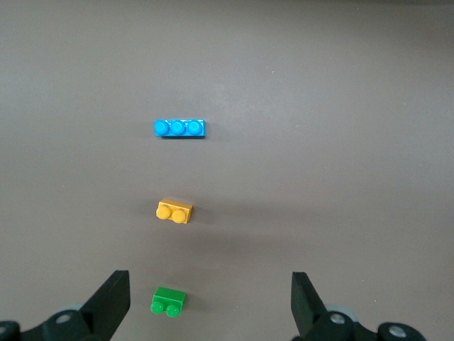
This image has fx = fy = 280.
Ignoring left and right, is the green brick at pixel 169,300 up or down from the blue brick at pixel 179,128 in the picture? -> Down
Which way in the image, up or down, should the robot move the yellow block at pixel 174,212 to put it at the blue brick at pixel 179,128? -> Up
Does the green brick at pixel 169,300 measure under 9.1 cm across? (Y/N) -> Y
